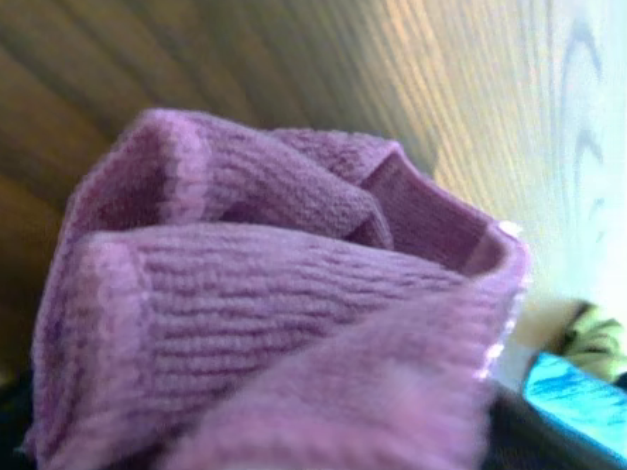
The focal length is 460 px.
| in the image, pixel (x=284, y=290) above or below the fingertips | Above. |
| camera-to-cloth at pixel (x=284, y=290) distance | 8 cm. |
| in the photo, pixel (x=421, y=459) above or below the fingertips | Below. |
